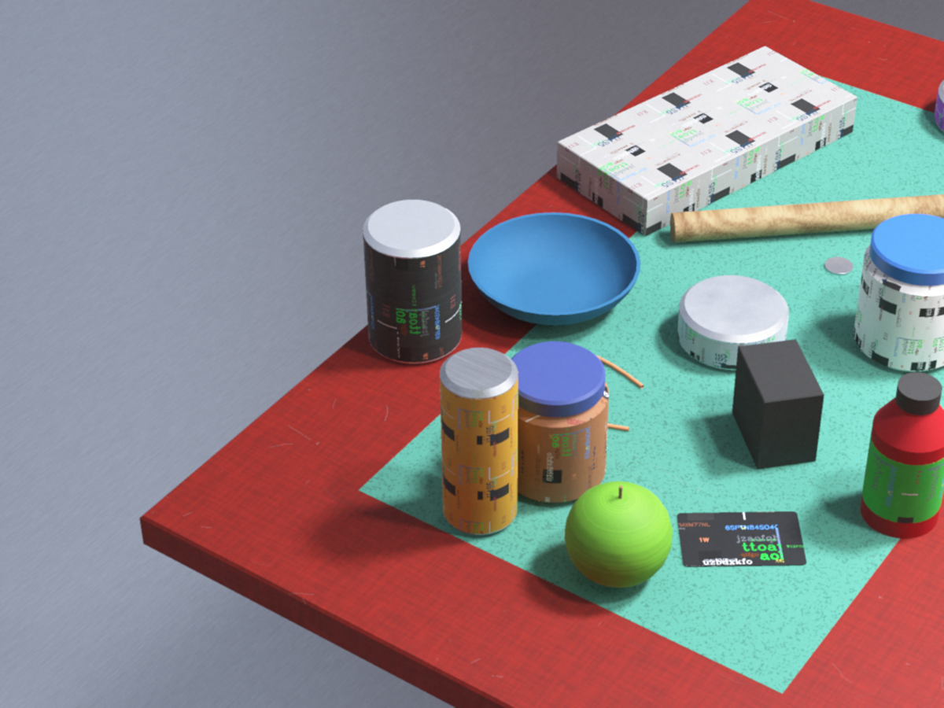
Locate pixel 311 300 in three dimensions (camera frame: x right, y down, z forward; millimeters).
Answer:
(-221, -74, 2826)

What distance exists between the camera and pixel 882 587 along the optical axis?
1413mm

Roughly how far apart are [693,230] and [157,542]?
52.8 centimetres

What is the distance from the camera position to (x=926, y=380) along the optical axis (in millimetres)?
1402

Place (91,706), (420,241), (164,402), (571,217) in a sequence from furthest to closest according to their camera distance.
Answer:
1. (164,402)
2. (91,706)
3. (571,217)
4. (420,241)

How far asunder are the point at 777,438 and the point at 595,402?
5.86 inches

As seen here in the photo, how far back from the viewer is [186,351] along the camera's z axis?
274.2 cm

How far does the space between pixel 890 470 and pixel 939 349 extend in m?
0.193

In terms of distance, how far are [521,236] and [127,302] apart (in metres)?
1.237

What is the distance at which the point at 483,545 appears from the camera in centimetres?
144.8

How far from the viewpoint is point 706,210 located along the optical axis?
5.655ft

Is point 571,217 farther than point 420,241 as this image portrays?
Yes

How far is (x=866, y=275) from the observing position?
1.568m

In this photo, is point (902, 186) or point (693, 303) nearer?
point (693, 303)

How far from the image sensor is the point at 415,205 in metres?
1.582

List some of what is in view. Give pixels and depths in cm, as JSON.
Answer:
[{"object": "card", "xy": [740, 539], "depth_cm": 144.9}, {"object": "bottle", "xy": [906, 460], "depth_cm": 140.5}]

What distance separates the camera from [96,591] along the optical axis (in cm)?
239.6

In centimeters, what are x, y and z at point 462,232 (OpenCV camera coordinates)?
(-1.4, -17.4, 294.7)
